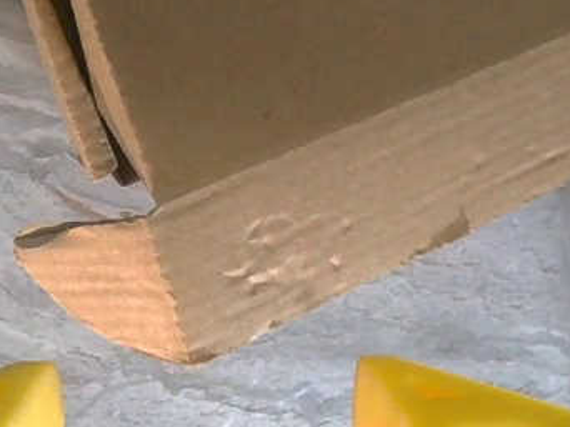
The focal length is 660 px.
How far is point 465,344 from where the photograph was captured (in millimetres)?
308

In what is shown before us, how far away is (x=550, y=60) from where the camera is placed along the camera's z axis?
151 mm

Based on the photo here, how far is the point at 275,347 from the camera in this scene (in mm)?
256

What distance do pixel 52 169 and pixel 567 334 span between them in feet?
0.867

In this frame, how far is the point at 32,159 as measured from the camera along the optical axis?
18.2 cm

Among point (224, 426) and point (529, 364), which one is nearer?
point (224, 426)

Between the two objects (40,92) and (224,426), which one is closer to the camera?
(40,92)

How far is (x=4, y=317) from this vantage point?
198 mm

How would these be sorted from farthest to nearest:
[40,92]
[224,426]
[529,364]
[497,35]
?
[529,364], [224,426], [40,92], [497,35]

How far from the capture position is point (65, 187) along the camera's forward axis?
7.48 inches

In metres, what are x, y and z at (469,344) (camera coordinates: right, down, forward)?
(0.080, 0.057, 0.309)

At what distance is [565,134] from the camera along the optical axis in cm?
16.2

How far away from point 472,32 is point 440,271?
15.8cm

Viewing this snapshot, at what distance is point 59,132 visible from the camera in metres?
0.182

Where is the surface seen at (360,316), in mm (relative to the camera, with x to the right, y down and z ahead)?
(29, 40, 270)

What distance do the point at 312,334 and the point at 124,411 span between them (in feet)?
0.251

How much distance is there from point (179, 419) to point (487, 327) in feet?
0.475

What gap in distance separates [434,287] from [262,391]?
82 mm

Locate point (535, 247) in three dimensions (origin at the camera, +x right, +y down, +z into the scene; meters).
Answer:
(0.108, 0.014, 0.304)

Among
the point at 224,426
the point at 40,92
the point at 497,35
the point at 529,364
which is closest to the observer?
the point at 497,35

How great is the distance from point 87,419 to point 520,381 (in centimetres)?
21.1

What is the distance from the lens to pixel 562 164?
166mm
